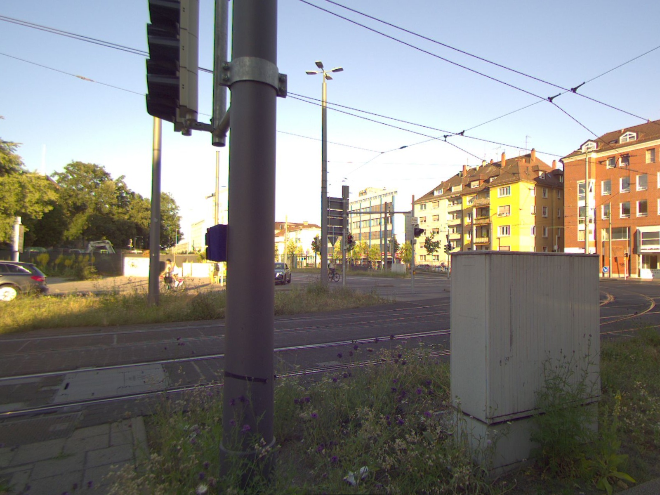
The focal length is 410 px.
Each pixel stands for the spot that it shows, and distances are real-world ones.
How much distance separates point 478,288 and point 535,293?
480 millimetres

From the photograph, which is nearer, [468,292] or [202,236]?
[202,236]

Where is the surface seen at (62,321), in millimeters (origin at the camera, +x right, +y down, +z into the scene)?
(-5768, 1547, 9100)

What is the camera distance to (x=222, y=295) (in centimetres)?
1351

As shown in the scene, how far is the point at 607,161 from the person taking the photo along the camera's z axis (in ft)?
178

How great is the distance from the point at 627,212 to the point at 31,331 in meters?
62.9

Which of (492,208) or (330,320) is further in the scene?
(492,208)

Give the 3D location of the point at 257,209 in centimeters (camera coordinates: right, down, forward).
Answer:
(-39, -20, 221)

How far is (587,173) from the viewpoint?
55.5m

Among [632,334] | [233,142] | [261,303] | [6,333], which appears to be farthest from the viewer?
[261,303]

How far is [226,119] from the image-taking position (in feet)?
7.19

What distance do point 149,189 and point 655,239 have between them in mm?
58322

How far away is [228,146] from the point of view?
7.14 ft

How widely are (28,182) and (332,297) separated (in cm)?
4871

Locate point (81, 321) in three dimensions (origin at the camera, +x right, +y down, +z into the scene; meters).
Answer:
(-5.45, 1.58, 9.23)

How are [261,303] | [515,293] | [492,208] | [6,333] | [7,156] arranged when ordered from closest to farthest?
[515,293] < [6,333] < [261,303] < [7,156] < [492,208]

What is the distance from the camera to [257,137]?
219 centimetres

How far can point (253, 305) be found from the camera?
12.4 m

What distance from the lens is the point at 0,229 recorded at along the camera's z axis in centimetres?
4842

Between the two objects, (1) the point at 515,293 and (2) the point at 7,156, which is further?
(2) the point at 7,156

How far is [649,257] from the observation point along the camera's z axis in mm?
60203

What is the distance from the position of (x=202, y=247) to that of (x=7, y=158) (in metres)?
63.0

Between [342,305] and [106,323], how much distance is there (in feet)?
20.9
